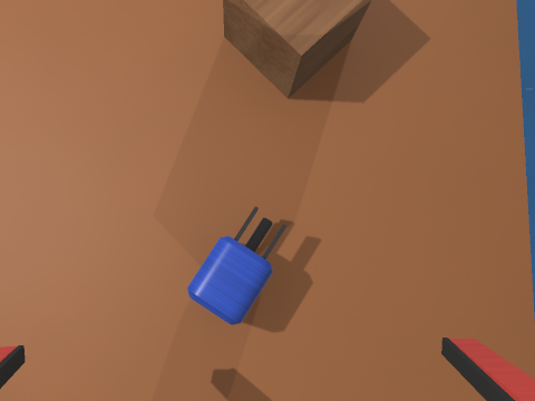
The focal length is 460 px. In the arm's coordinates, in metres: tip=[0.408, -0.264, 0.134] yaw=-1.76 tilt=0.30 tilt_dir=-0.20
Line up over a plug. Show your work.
Plug: pixel (234, 273)
Spot straight below the gripper: (234, 320)
Offset right in the picture ≈ 0.000 m
Offset up in the picture ≈ 0.019 m
Picture right, in the arm's axes = (cos(yaw), sin(yaw)) = (cos(-1.76), sin(-1.76)) = (-0.188, -0.982)
Picture up, in the arm's axes = (-sin(yaw), cos(yaw)) = (0.982, -0.188)
Move = offset right × picture right + offset up × picture up = 0.000 × (-0.188, -0.982) + 0.019 × (0.982, -0.188) = (0.019, -0.004) m
Goal = tip + move = (0.408, -0.264) + (0.019, -0.004) = (0.427, -0.268) m
Distance to move = √(0.019² + (-0.004)²) = 0.019 m
Lined up already (within 0.02 m)? 0.019 < 0.02, so yes
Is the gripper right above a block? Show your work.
Block: pixel (291, 35)
Spot straight below the gripper: (234, 320)
Offset right in the picture ≈ 0.022 m
Offset up in the picture ≈ 0.104 m
Picture right, in the arm's axes = (cos(yaw), sin(yaw)) = (cos(-1.76), sin(-1.76)) = (-0.188, -0.982)
Picture up, in the arm's axes = (-sin(yaw), cos(yaw)) = (0.982, -0.188)
Move = offset right × picture right + offset up × picture up = 0.022 × (-0.188, -0.982) + 0.104 × (0.982, -0.188) = (0.098, -0.041) m
Goal = tip + move = (0.408, -0.264) + (0.098, -0.041) = (0.506, -0.305) m
Distance to move = √(0.098² + (-0.041)²) = 0.106 m
Lined up (within 0.02 m)? 0.106 ≥ 0.02, so no
